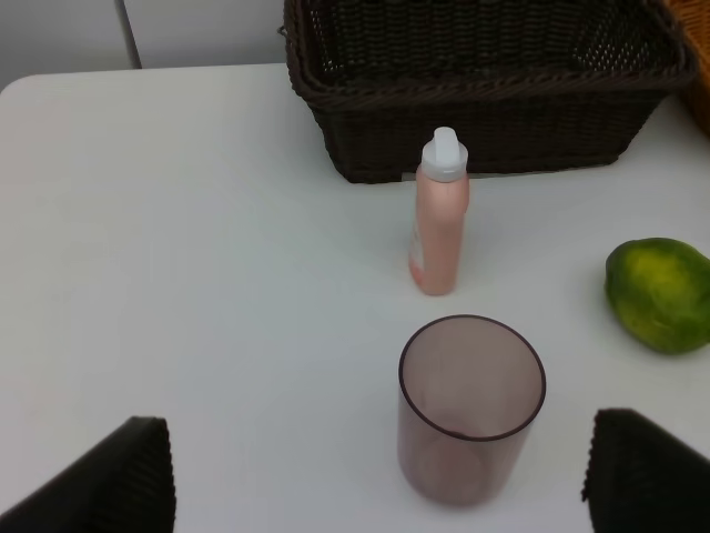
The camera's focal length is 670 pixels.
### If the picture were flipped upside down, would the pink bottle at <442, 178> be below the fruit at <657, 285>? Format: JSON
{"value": "yes"}

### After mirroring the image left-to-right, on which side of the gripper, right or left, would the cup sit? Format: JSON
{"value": "left"}

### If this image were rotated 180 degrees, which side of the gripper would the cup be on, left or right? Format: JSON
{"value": "left"}

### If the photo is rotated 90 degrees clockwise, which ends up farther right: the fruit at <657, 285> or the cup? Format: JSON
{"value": "the fruit"}

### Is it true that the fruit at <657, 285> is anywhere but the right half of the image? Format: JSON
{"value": "no"}

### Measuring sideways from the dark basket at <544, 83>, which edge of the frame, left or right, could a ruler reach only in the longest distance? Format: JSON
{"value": "left"}

